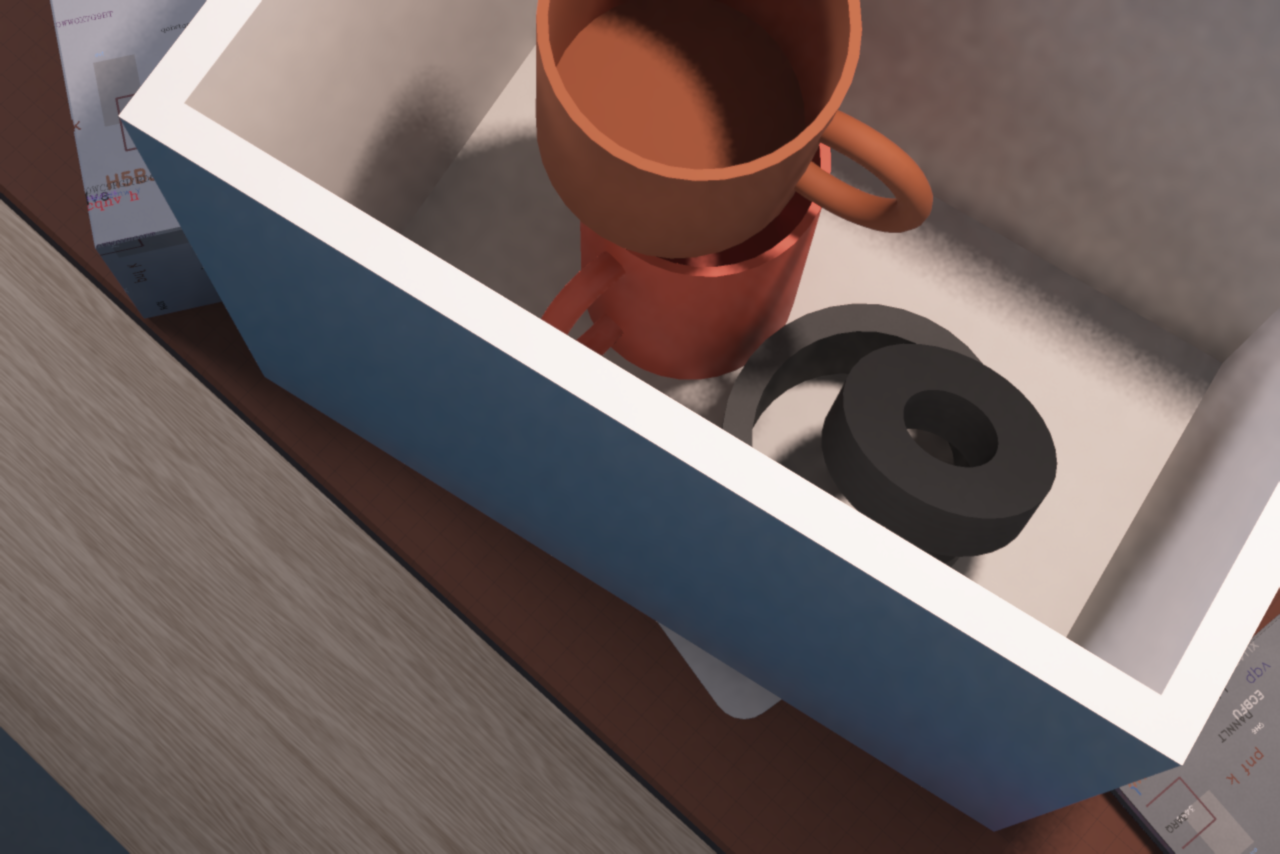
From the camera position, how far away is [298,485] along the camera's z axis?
5.006 ft

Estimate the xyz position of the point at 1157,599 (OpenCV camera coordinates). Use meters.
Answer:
(0.142, 0.047, 0.534)

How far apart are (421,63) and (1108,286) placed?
0.849 feet

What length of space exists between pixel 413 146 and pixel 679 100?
113mm

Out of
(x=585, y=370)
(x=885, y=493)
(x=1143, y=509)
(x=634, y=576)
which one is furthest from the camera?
(x=1143, y=509)

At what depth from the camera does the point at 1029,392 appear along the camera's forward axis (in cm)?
69.6

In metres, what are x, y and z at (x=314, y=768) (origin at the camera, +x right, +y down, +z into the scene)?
(-0.246, 0.258, 1.467)

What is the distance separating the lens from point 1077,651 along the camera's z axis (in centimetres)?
45.2

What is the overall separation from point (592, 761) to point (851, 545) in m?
1.043

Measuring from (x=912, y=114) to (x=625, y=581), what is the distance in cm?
18.9

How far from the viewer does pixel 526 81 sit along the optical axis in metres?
0.725

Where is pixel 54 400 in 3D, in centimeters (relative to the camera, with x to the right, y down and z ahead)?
(-46.4, -2.1, 154.0)

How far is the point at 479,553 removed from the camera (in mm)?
679

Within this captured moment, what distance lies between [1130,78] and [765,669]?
0.719ft

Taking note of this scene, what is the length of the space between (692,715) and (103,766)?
3.008ft

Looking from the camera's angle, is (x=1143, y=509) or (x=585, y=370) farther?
(x=1143, y=509)

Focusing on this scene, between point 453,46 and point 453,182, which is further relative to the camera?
point 453,182

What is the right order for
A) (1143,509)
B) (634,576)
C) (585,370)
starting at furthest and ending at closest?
(1143,509), (634,576), (585,370)

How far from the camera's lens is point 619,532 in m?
0.578

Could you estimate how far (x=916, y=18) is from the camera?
0.614 m

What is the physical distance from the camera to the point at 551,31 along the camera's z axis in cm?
54.6

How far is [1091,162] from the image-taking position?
2.066 feet
